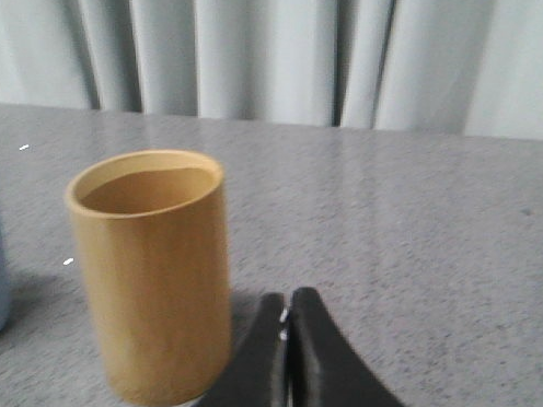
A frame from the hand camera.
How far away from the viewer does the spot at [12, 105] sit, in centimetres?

roughly 79.4 centimetres

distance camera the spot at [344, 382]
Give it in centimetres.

roughly 7.8 centimetres

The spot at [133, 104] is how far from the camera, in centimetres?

roughly 79.0 centimetres

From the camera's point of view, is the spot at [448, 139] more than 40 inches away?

no

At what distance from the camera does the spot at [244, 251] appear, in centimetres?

roughly 45.8 centimetres

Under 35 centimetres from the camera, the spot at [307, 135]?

no

